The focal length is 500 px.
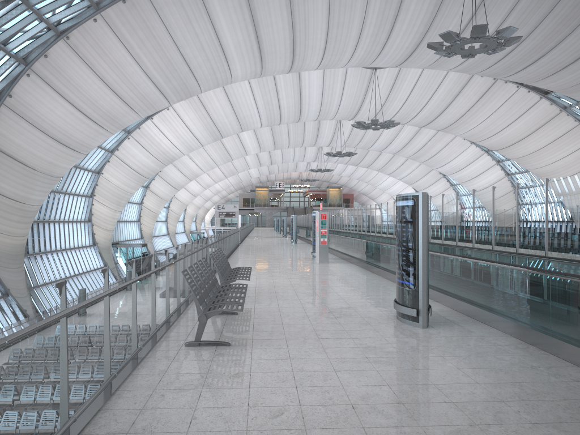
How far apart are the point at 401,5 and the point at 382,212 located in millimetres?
13008

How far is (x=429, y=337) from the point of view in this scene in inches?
251

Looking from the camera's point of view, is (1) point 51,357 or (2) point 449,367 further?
(2) point 449,367

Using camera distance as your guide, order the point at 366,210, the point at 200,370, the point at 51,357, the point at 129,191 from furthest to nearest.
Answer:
the point at 129,191 > the point at 366,210 > the point at 200,370 > the point at 51,357

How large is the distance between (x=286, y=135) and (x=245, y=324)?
5804 cm

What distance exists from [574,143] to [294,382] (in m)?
49.9

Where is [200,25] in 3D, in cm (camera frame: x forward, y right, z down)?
(2563, -458, -981)

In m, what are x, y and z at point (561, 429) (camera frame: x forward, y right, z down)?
(3.56, 1.92, 1.50)

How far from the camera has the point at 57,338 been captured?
340cm

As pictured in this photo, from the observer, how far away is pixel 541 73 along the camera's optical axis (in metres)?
32.4

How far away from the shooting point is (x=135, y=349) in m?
5.38

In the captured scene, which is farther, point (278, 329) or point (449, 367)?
point (278, 329)

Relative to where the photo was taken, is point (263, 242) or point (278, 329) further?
point (263, 242)

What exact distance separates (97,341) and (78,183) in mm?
39597

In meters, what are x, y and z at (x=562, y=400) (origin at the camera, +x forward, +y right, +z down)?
(4.14, 2.25, 1.51)

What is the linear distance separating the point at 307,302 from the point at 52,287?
6.19 m

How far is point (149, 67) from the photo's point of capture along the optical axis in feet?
88.5

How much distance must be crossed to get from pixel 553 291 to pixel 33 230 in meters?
35.7

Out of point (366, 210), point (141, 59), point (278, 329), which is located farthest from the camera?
point (141, 59)

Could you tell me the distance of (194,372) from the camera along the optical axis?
4914mm

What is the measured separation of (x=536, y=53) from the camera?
1183 inches

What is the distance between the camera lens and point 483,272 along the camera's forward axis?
7.50 m

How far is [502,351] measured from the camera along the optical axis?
18.7ft
